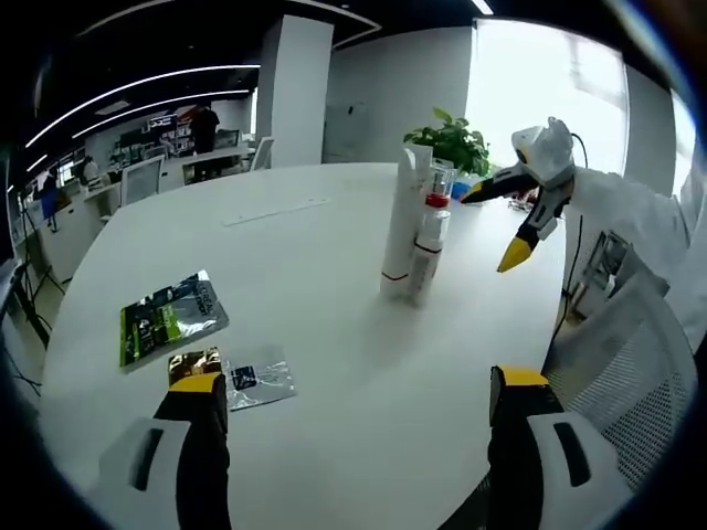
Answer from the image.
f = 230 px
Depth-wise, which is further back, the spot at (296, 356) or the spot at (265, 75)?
the spot at (265, 75)
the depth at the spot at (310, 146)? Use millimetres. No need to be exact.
about 2799 millimeters
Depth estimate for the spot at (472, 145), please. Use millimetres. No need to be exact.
about 811 millimeters
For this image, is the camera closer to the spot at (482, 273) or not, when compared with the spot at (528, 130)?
nope
